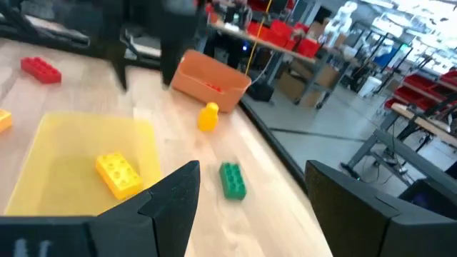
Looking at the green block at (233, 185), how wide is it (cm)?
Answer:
3.3
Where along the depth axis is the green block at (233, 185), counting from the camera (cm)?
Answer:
36.0
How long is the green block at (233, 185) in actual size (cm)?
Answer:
6.2
